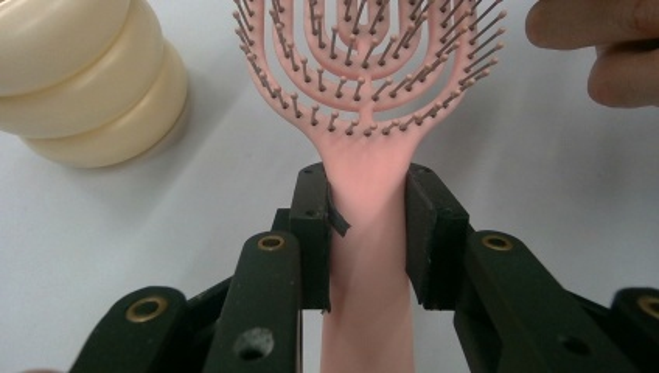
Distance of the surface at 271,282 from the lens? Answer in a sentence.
The z-distance from the camera to the surface at 271,282 is 0.062 meters.

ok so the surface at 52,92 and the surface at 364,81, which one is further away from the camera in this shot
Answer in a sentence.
Comparing how far the surface at 52,92 and the surface at 364,81 are from the camera, the farther is the surface at 52,92.

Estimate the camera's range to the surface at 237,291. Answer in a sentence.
The camera is separated from the surface at 237,291 by 0.060 meters.

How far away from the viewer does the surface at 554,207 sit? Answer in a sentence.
From the viewpoint of this photo, the surface at 554,207 is 0.182 meters away.

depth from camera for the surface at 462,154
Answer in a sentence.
The estimated depth of the surface at 462,154 from the camera is 0.198 meters.

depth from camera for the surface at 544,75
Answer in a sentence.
The camera is separated from the surface at 544,75 by 0.217 meters.

